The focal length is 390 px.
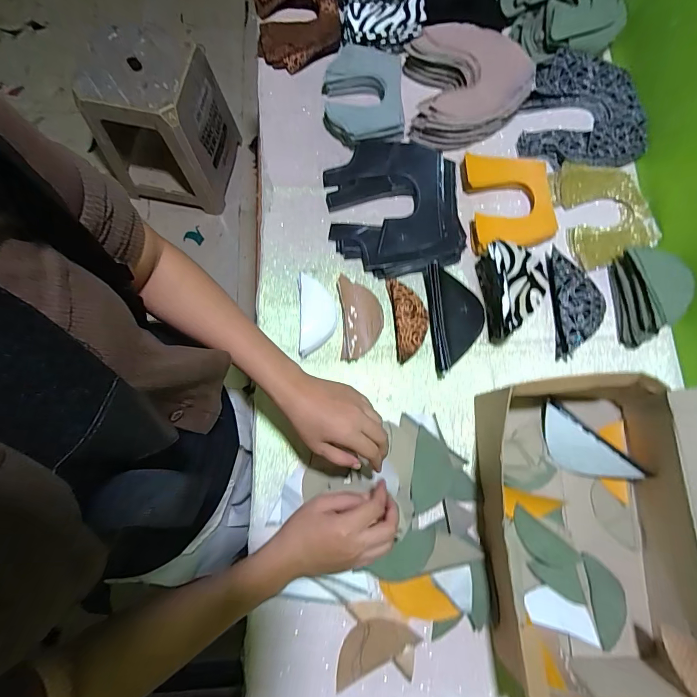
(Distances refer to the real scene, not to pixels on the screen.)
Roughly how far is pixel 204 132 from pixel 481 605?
1302 mm

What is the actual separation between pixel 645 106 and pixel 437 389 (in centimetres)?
56.7

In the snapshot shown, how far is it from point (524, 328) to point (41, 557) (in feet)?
1.876

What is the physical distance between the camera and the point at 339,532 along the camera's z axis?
36.7 cm

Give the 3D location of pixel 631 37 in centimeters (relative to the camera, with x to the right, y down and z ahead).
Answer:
(46.7, -51.4, 64.7)

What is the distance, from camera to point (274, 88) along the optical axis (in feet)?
2.082

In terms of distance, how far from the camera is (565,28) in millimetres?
604

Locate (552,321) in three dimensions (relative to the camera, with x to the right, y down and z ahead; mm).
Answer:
(299, -39, 574)

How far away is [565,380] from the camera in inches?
17.65

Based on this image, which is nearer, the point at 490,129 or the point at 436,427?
the point at 436,427

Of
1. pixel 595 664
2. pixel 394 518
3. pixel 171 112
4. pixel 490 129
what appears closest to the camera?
pixel 394 518

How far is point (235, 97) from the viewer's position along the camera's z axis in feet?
4.871

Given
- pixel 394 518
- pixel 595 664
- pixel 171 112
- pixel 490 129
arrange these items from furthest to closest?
pixel 171 112, pixel 490 129, pixel 595 664, pixel 394 518

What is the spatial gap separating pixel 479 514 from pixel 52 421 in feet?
1.568

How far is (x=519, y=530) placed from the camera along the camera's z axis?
1.619 feet

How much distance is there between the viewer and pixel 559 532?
19.64 inches

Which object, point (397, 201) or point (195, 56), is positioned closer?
point (397, 201)

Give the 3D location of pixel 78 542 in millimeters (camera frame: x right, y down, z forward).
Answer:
(-153, 110, 223)

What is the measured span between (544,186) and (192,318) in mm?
538

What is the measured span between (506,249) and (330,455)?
34.3 cm

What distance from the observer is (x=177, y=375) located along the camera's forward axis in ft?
0.995

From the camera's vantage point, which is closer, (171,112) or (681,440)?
(681,440)

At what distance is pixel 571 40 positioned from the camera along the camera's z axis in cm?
60.3
